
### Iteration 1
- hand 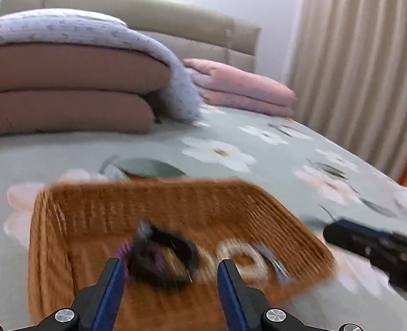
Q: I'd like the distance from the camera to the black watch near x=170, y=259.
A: 9.4 inches
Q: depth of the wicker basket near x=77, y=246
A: 9.6 inches

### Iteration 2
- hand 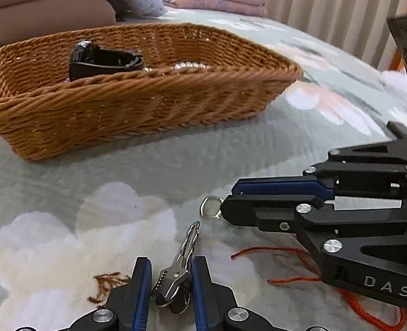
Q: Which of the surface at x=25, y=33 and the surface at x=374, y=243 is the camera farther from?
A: the surface at x=25, y=33
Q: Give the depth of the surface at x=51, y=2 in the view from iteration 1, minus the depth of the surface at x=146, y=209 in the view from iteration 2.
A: 40.0 inches
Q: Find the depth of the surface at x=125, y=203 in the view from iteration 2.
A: 6.0 inches
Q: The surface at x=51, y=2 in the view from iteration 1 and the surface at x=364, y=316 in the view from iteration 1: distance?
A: 73.7 inches
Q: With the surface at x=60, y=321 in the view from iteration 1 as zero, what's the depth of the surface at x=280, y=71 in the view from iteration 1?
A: 89.5 inches
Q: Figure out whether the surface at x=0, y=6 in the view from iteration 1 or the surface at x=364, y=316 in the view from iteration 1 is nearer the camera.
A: the surface at x=364, y=316 in the view from iteration 1
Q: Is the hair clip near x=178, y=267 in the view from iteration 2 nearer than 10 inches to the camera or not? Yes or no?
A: yes
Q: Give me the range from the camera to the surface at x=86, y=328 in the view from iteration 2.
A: 2.4 inches
